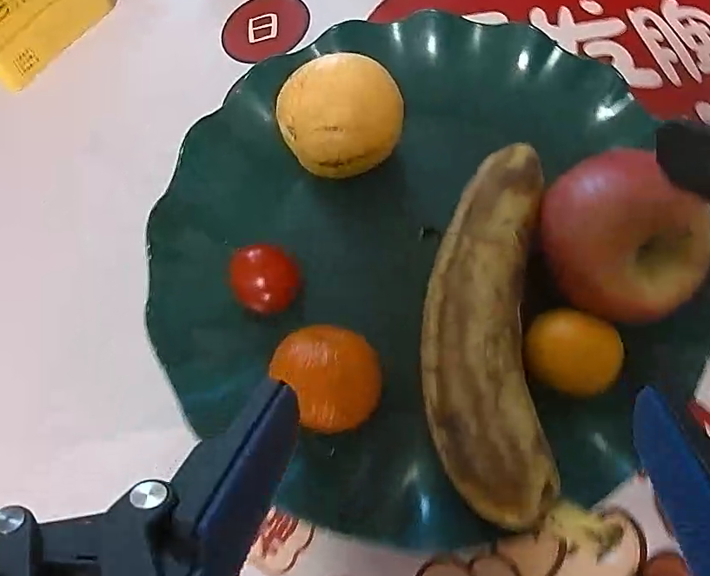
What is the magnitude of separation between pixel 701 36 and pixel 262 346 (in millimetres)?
316

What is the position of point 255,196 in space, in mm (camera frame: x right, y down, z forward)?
(-46, -40, 237)

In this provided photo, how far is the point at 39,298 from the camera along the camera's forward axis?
0.817ft

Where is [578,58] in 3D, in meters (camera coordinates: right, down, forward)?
(0.107, -0.113, 0.229)

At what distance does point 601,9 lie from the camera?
0.27 metres

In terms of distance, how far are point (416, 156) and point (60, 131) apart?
0.738 feet

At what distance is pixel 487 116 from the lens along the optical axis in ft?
0.79

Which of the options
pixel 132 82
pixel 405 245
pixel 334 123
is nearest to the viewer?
pixel 334 123

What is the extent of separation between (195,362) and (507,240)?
0.13 meters

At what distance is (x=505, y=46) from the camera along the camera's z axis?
0.780ft

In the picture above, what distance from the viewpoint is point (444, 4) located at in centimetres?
28.7

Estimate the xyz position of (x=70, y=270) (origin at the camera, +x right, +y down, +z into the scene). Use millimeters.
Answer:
(-150, -6, 252)

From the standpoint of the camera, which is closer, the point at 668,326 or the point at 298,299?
the point at 668,326

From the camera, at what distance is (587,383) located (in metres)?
0.18

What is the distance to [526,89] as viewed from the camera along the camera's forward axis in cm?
23.7

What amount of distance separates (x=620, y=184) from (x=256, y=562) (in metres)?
0.20

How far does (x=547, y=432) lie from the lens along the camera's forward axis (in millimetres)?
187

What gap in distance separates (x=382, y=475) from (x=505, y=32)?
0.21 m

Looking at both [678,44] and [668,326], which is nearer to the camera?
[668,326]

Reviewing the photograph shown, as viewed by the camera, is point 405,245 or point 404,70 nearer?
point 405,245

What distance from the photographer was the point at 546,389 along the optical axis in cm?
19.5

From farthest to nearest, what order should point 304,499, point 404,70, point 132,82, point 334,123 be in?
point 132,82 → point 404,70 → point 334,123 → point 304,499

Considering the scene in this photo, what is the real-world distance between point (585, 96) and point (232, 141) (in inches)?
6.67
